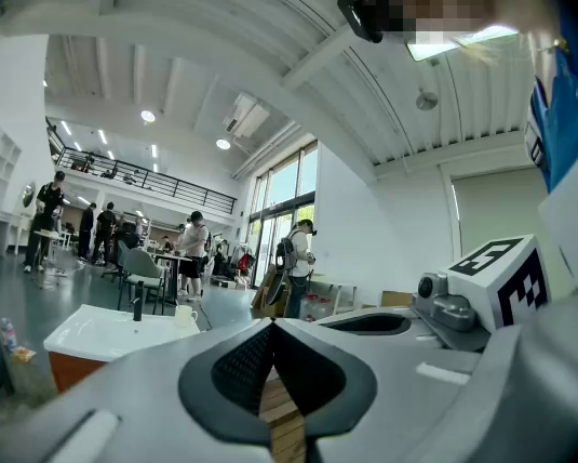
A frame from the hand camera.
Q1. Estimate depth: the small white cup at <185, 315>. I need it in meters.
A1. Roughly 0.649 m.

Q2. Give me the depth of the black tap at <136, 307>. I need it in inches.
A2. Roughly 21.0 in.

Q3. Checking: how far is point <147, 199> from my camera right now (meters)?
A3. Roughly 4.564 m.

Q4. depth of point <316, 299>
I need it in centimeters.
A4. Roughly 227.6 cm.

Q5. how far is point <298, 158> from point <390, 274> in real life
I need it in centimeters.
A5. Roughly 403.6 cm.

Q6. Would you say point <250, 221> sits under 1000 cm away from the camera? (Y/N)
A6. Y.

